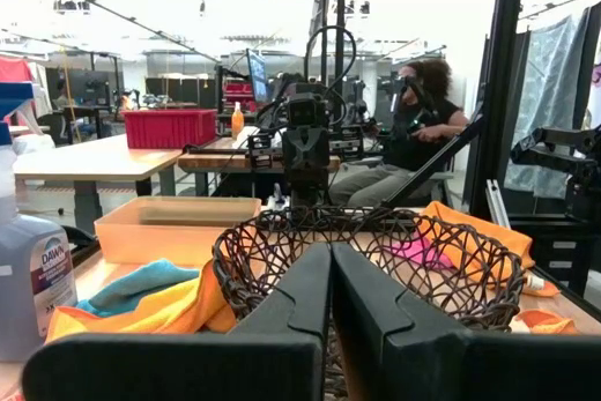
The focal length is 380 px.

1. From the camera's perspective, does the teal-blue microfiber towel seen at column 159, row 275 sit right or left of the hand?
left
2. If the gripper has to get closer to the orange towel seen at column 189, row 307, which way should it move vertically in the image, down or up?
down
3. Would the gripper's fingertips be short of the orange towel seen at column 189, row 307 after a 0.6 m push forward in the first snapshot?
no
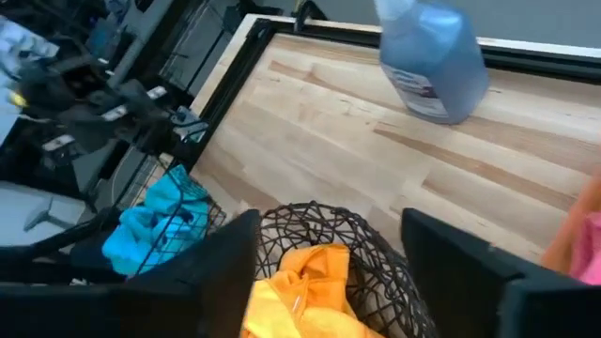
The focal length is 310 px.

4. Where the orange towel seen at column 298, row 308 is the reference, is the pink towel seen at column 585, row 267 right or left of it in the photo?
right
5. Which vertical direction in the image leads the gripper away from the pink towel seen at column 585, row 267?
up
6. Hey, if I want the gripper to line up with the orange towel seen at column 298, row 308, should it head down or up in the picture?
down
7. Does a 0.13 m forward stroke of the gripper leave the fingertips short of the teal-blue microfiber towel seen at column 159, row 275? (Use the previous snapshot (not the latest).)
yes
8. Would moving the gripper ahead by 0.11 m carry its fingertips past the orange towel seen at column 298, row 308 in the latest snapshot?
no
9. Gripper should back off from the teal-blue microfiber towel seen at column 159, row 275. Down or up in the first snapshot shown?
up
